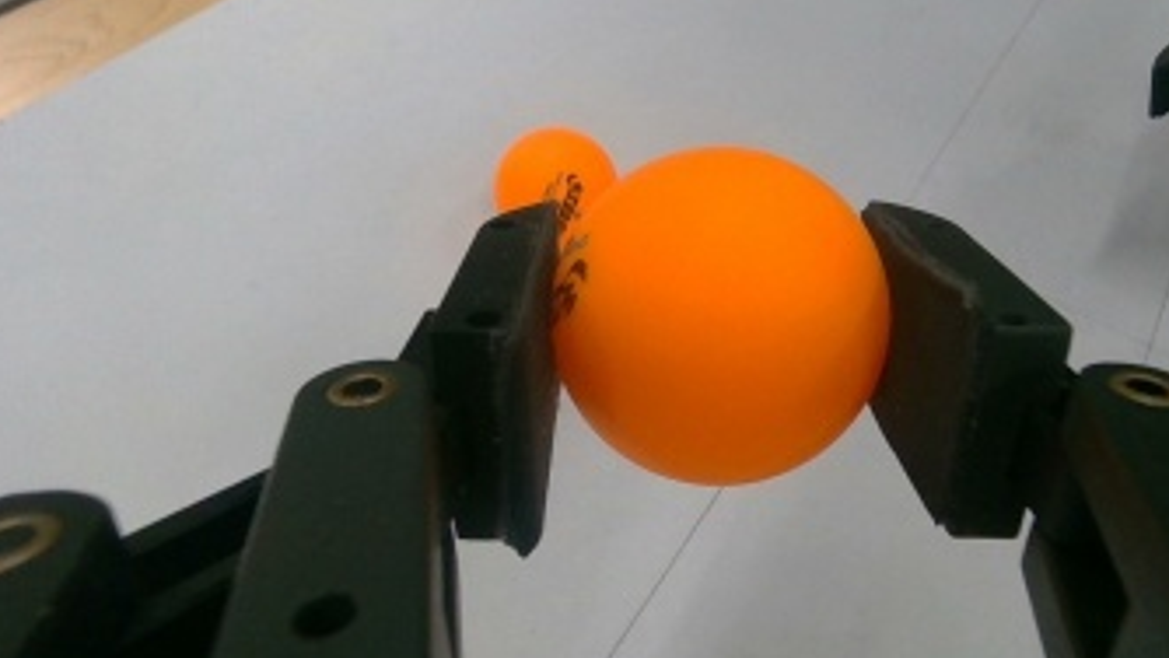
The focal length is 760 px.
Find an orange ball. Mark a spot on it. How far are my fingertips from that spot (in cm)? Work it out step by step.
Where the fingertips would meet: at (694, 299), depth ≈ 10.8 cm
Orange ball: at (719, 292), depth ≈ 8.9 cm
Forward = object depth - fingertip depth = 8.9 - 10.8 = -1.9 cm
Right of the fingertips ≈ 0.2 cm
Down from the fingertips ≈ 0.0 cm
Straight-line distance = √(forward² + right² + down²) = √((-1.9)² + 0.2² + 0.0²) = 1.9 cm
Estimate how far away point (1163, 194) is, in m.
0.293
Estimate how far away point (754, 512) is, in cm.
20.9
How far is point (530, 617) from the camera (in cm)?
18.9
